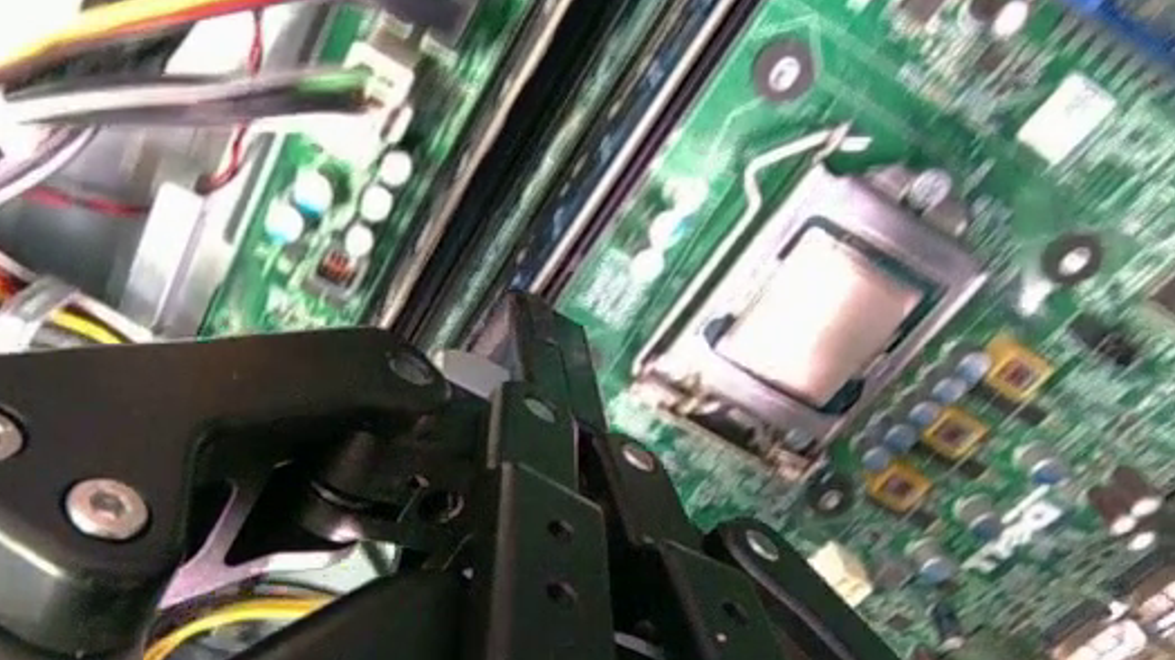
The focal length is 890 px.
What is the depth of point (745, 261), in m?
0.187
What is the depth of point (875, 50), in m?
0.166
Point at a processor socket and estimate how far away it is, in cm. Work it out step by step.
Position in the image: (842, 286)
Edge pixels: (725, 405), (906, 208)
Size in the image = √((906 - 725)² + (405 - 208)²) = 268 px
True size ≈ 5.6 cm
Depth = focal length · true size / size in the image = 890 · 5.6 / 268 = 18.6 cm
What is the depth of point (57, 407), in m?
0.083
